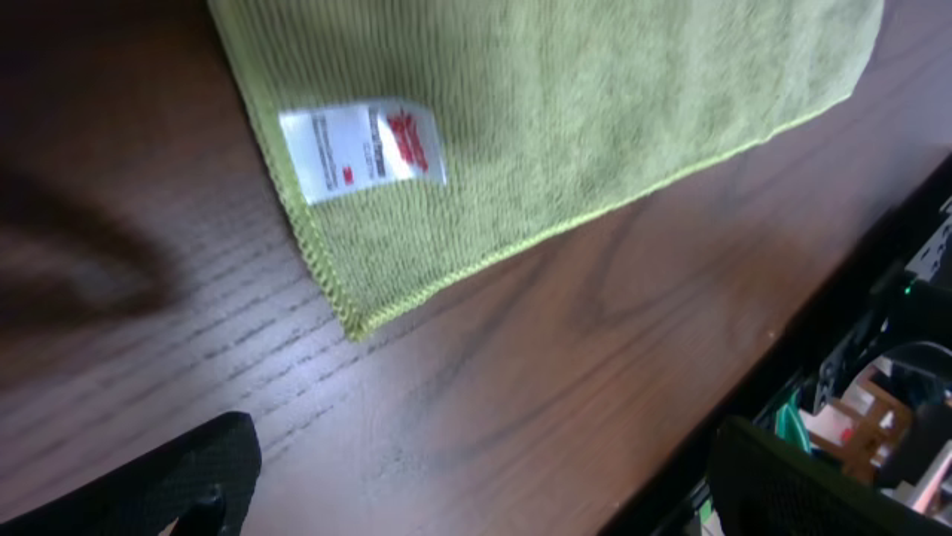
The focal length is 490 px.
### I'm wondering how far the lime-green cloth at (592, 96) is from the small white tag at (362, 143). Use inches. No need to be exact.
3

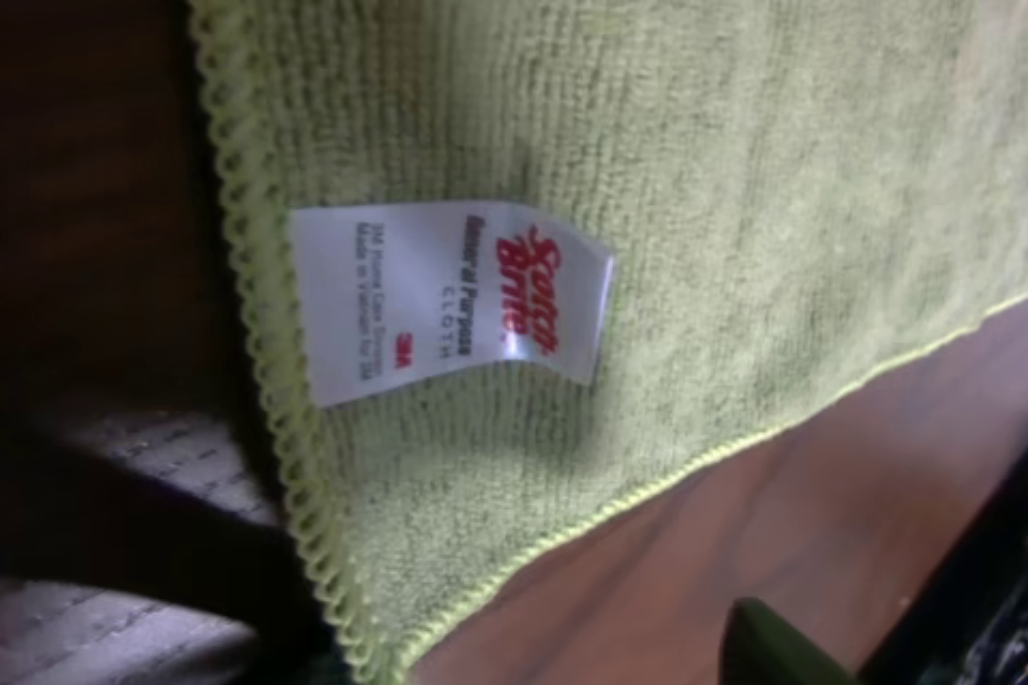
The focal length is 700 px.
### I'm wondering how far the lime-green cloth at (827, 159) is from the small white tag at (452, 285). Use inches. No need to be exact.
3

